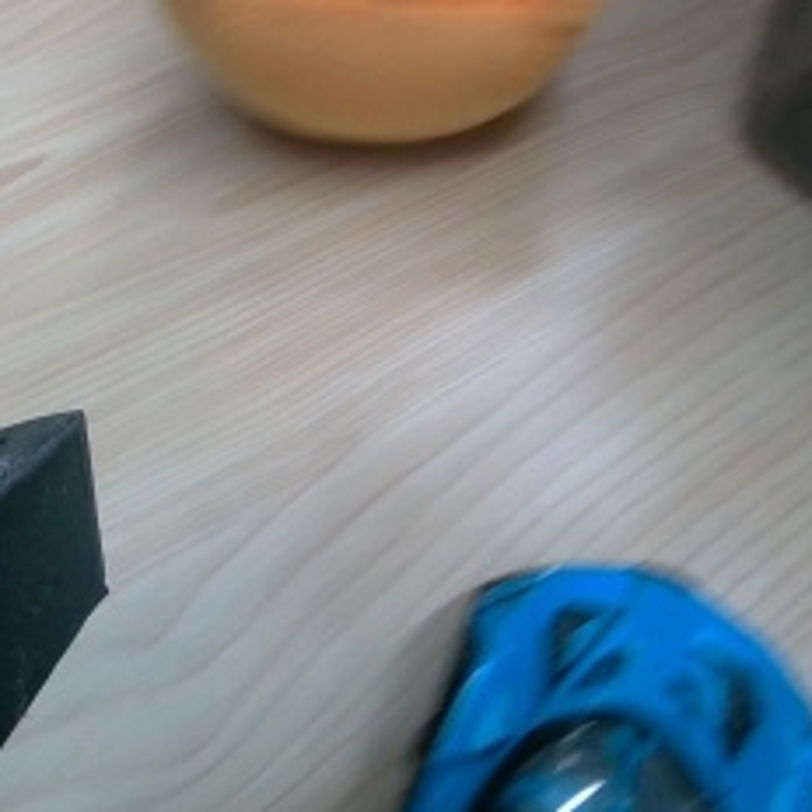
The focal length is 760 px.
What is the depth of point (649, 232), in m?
0.215
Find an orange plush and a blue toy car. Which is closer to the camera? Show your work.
Orange plush: at (358, 71), depth ≈ 18.4 cm
Blue toy car: at (624, 726), depth ≈ 12.5 cm
Comparison: 12.5 < 18.4
Closer to the camera: blue toy car
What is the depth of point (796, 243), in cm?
21.2
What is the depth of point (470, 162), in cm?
23.3
